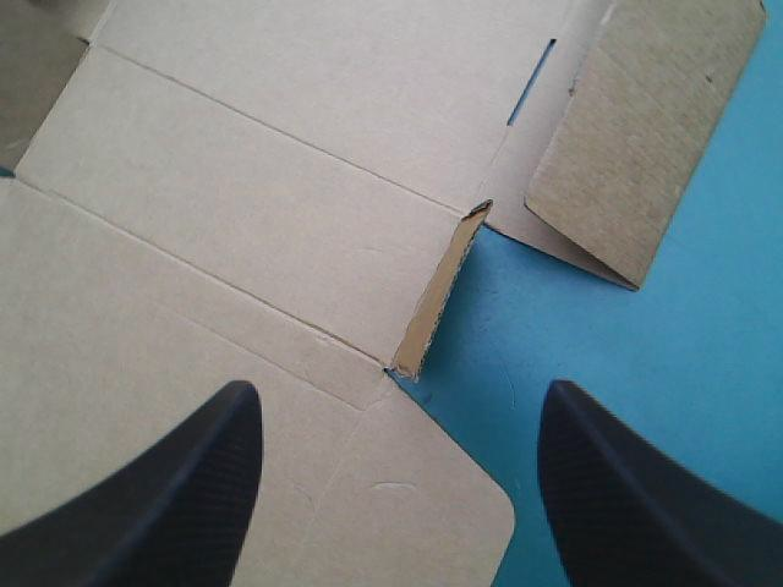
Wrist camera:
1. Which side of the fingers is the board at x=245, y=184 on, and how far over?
Best guess: 9.2 centimetres left.
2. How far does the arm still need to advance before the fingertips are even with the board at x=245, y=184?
It's 26.6 centimetres.
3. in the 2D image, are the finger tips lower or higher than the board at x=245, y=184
The finger tips are lower in the 2D image.
